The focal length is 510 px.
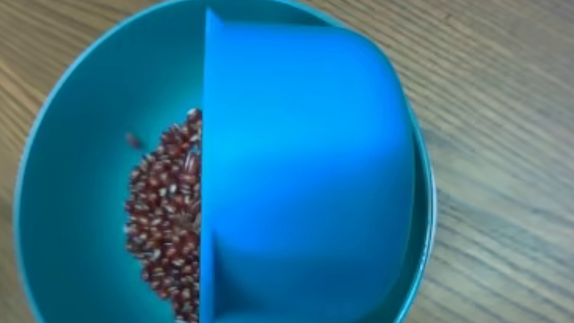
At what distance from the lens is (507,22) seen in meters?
0.29

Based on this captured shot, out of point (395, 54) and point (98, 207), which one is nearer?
point (98, 207)

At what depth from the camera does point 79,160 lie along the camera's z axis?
0.24 metres

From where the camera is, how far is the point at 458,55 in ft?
0.95

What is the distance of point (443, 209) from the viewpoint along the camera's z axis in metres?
0.27

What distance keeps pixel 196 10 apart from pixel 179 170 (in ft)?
0.26

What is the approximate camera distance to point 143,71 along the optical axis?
236 mm

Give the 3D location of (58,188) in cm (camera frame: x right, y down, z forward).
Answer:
(-10.7, 1.2, 22.6)

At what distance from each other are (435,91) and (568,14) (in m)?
0.07

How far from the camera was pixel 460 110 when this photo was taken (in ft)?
0.93

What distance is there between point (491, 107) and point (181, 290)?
0.606 feet

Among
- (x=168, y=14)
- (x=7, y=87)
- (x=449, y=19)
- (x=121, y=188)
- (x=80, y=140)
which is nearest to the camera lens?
(x=168, y=14)

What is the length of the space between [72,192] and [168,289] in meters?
0.07

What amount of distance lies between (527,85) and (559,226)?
0.07m

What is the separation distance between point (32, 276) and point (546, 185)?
24.7cm

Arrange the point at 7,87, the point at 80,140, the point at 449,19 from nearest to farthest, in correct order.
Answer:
the point at 80,140
the point at 449,19
the point at 7,87

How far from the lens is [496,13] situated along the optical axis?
11.40 inches

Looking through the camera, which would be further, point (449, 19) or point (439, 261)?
point (449, 19)

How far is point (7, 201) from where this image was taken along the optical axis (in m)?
0.32

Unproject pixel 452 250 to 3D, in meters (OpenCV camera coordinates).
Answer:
(0.083, 0.046, 0.269)

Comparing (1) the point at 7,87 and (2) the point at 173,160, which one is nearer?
(2) the point at 173,160

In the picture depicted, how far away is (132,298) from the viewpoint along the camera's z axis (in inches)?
9.57

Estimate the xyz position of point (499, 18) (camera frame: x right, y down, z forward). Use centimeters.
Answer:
(10.9, -7.4, 28.9)
